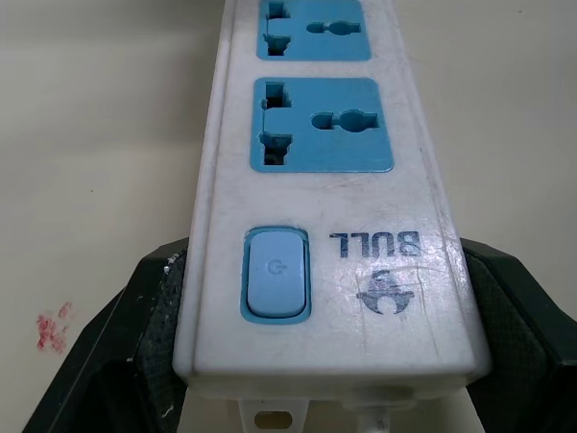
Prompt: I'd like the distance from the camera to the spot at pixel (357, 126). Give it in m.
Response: 0.098

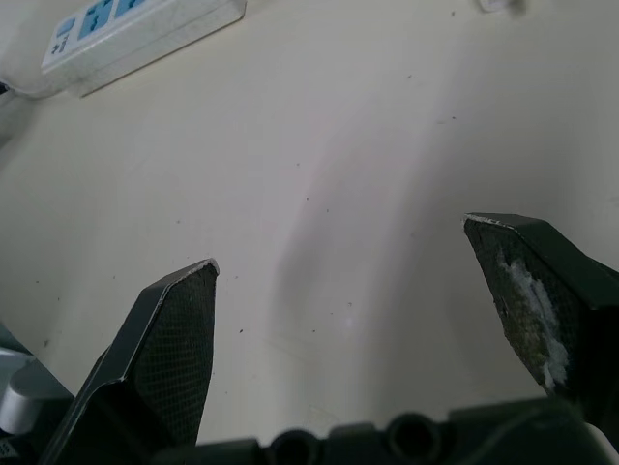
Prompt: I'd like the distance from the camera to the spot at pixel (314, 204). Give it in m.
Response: 0.155

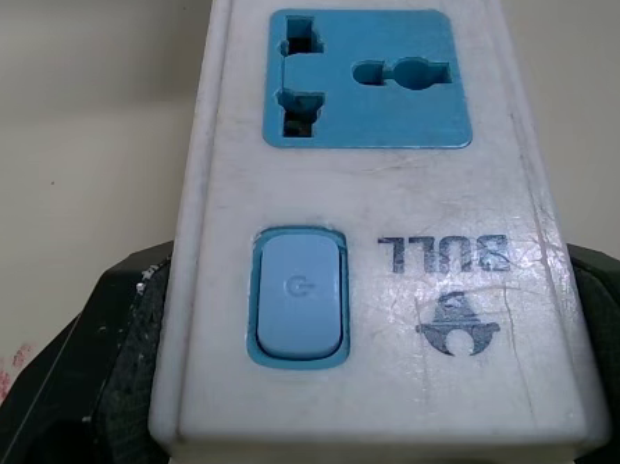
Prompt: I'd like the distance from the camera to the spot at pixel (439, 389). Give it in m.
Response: 0.067

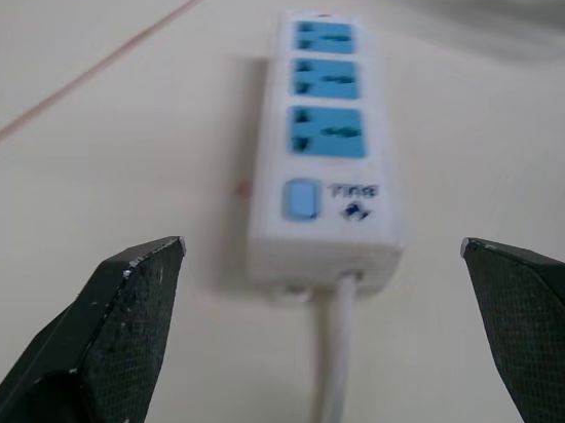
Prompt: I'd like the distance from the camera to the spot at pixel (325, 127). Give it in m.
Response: 0.168

